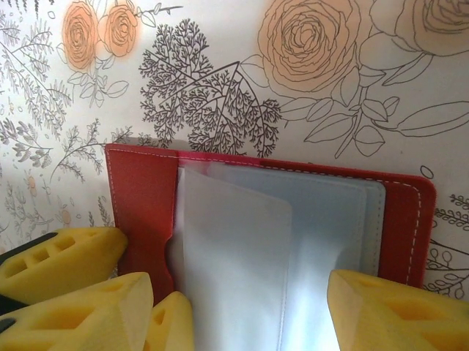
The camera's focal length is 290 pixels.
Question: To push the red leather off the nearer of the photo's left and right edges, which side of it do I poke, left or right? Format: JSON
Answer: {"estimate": "right"}

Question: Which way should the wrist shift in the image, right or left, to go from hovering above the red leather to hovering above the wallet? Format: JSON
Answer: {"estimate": "right"}

